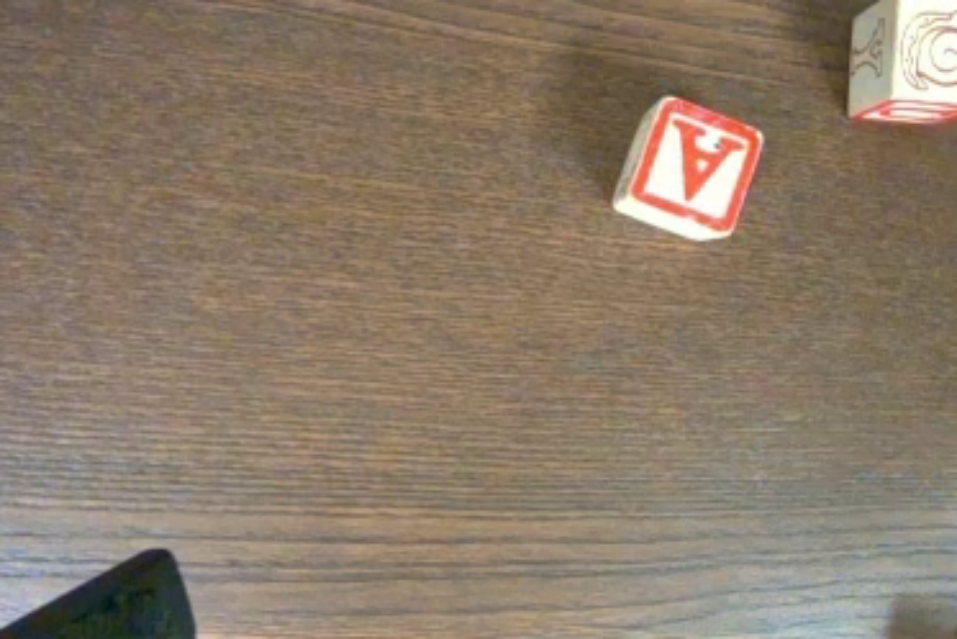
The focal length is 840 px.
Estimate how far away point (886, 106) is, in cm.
24.0
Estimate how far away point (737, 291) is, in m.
0.258
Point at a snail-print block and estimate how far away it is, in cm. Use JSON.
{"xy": [924, 37], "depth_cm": 23.2}
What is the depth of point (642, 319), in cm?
25.4
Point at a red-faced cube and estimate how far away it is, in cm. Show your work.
Location: (696, 150)
Endpoints: (633, 150), (744, 190)
Size in the image = √((744 − 633)² + (190 − 150)²) = 118 px
Actual size ≈ 3.2 cm
Depth = focal length × actual size ÷ size in the image = 840 × 3.2 ÷ 118 = 22.8 cm
